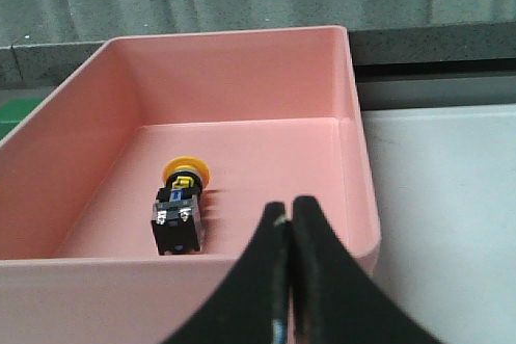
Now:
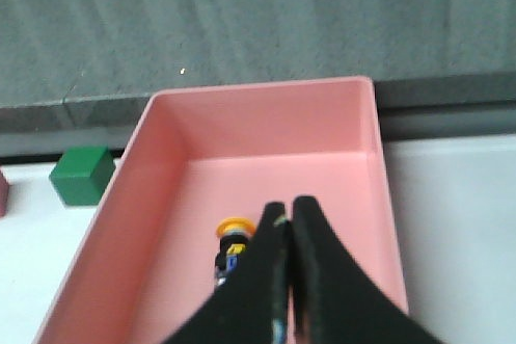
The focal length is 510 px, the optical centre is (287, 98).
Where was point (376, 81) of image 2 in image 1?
[351, 31]
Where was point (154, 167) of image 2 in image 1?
[102, 110]
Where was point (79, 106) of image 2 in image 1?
[28, 54]
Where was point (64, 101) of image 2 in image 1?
[12, 47]
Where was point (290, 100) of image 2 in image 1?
[258, 48]
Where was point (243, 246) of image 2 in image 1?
[191, 180]
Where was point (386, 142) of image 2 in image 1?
[363, 110]
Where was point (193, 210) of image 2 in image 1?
[144, 164]
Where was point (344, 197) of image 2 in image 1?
[313, 152]
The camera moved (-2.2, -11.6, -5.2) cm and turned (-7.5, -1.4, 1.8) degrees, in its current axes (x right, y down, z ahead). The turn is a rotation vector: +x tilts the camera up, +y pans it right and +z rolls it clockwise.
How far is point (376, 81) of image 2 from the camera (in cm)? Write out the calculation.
Same point in image 1: (351, 31)
Lens distortion: small
Without the rotation = (351, 31) rotated by (7.5, 1.4, -1.8) degrees = (362, -41)
Shift in y = -41 - 81 = -122 px
Pixels from centre = -41 - 98 = -139 px
Depth = (focal length * move down - pixels from centre * move ahead) / shift = (510 * (-11.6) - (-139) * (-5.2)) / (-122) = (-5916 - 722.8) / (-122) = -6638.8 / (-122) = 54.4 cm
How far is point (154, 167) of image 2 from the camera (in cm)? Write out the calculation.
Same point in image 1: (102, 110)
Lens distortion: small
Without the rotation = (102, 110) rotated by (7.5, 1.4, -1.8) degrees = (115, 49)
Shift in y = 49 - 167 = -118 px
Pixels from centre = 49 - 98 = -49 px
Depth = (focal length * move down - pixels from centre * move ahead) / shift = (510 * (-11.6) - (-49) * (-5.2)) / (-118) = (-5916 - 254.8) / (-118) = -6170.8 / (-118) = 52.3 cm
